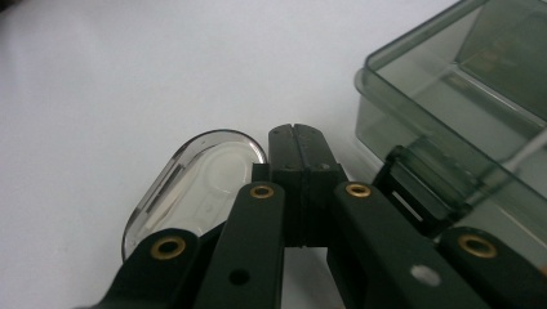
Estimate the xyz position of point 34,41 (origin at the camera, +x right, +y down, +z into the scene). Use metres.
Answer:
(-0.169, -0.080, 0.197)

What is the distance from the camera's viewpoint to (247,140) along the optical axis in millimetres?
130

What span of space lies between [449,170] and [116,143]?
0.467 ft

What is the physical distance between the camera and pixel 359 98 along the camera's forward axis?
132 millimetres

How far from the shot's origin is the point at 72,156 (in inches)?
5.53

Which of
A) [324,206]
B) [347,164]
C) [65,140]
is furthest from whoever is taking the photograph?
[65,140]

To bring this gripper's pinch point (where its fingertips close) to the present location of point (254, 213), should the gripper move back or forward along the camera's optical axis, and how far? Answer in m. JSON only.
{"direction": "back", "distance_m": 0.047}

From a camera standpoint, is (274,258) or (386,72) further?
(386,72)

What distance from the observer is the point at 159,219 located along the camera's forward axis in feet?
0.38

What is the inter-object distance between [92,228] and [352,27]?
0.17 m

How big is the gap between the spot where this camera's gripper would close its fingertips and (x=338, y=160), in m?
0.02

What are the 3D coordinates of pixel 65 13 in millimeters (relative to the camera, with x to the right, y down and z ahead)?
(-157, -106, 210)

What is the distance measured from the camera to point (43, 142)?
0.487 ft

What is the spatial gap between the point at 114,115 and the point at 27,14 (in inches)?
5.98

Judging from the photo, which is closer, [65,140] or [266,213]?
[266,213]

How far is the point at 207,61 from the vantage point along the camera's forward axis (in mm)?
161

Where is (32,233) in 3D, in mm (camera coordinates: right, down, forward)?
(-106, 35, 123)

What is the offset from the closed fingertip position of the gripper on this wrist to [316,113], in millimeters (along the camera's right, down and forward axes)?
(12, -25, 19)

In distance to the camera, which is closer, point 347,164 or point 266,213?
point 266,213

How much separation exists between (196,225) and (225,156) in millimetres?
35

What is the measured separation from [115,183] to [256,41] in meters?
0.11

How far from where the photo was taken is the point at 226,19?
178 millimetres

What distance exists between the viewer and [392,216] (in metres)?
0.06

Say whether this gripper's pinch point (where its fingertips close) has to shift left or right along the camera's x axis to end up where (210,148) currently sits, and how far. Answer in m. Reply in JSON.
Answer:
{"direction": "left", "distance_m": 0.038}

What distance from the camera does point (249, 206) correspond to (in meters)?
0.07

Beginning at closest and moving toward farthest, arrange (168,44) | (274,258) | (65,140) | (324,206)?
1. (274,258)
2. (324,206)
3. (65,140)
4. (168,44)

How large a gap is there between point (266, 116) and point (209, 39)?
0.237 feet
